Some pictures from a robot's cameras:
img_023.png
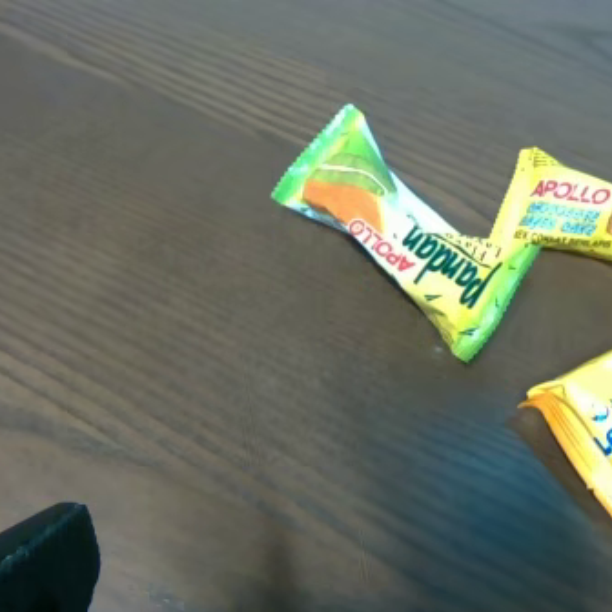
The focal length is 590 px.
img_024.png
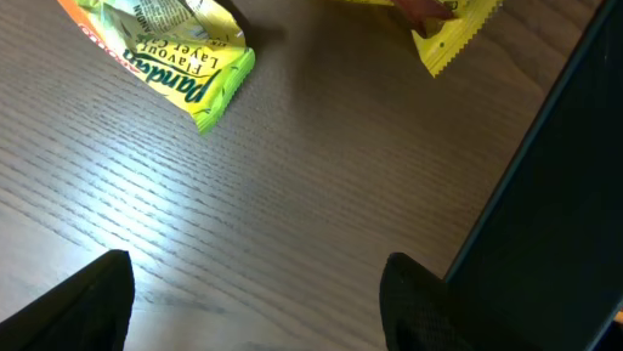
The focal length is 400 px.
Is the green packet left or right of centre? Left
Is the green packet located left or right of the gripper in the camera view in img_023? Right
